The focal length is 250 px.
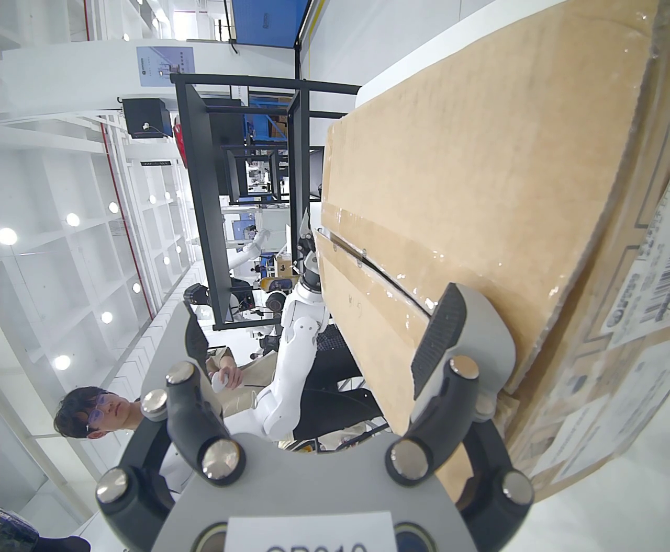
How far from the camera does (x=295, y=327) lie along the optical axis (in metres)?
0.55

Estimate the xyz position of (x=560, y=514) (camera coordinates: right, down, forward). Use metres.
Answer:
(0.227, 0.227, 0.220)

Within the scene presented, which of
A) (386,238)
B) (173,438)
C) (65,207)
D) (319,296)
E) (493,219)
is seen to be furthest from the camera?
(65,207)

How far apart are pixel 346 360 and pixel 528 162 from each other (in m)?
1.05

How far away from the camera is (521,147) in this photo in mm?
77

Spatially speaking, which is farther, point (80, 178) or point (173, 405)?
point (80, 178)

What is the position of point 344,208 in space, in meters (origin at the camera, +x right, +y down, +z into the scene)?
(0.016, -0.071, 0.258)

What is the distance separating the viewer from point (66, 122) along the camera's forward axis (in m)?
3.22

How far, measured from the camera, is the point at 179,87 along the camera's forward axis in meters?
0.62

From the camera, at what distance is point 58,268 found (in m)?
3.21

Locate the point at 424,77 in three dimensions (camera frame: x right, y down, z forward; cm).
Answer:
(4.9, -10.2, 12.0)

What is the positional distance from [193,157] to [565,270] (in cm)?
84.5

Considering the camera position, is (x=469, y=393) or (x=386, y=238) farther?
(x=386, y=238)

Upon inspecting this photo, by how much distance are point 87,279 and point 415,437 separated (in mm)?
5149

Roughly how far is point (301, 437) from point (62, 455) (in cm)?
368.3

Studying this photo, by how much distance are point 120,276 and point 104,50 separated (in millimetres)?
3326

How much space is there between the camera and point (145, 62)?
8.946 feet

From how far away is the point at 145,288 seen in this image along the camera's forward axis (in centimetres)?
474.7

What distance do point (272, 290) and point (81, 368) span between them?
4.21 meters

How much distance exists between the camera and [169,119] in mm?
3138

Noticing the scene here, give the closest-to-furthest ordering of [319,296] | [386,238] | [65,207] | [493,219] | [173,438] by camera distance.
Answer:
[173,438]
[493,219]
[386,238]
[319,296]
[65,207]

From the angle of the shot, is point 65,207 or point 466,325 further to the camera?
point 65,207

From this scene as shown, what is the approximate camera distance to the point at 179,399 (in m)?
0.07
